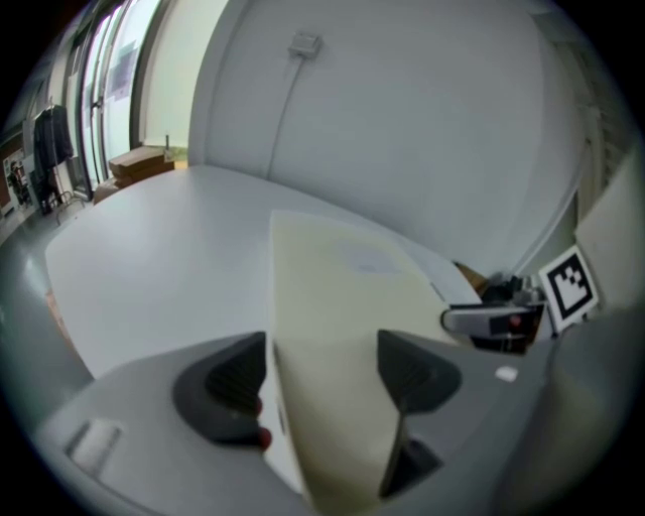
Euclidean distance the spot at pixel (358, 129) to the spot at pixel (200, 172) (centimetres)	56.2
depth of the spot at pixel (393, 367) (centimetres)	6.4
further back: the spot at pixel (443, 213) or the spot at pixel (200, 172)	spot at pixel (443, 213)
